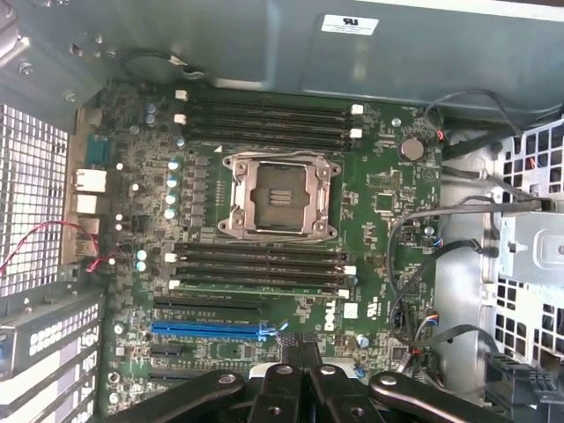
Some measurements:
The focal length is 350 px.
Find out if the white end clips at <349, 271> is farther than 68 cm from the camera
no
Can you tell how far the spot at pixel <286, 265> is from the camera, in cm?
30 cm
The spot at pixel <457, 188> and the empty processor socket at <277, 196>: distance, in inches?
7 in
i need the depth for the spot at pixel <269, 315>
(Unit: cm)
30 cm
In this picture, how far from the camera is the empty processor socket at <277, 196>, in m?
0.30 m
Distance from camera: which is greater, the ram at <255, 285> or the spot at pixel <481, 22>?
the ram at <255, 285>
